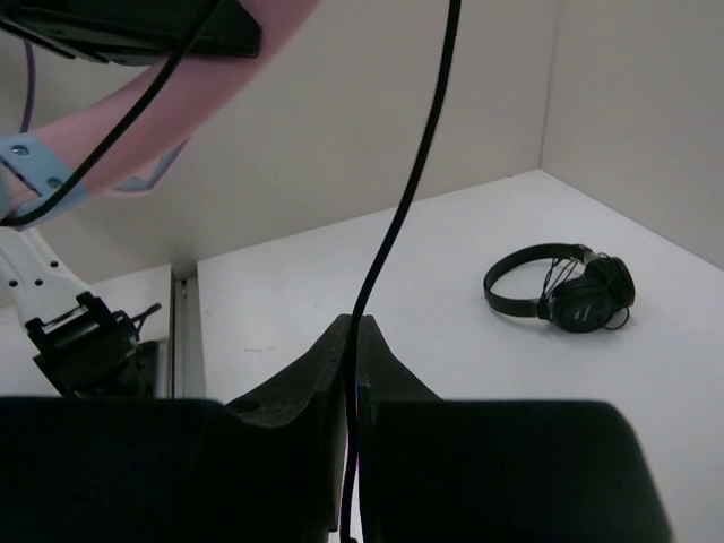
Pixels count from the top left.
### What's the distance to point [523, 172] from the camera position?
91.1 cm

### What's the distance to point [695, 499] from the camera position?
37.1 cm

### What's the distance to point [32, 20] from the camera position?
15.3 cm

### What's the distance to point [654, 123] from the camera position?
63.8 cm

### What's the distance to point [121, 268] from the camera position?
72.7 cm

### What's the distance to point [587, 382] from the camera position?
47.7 cm

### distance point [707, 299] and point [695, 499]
29.0 cm

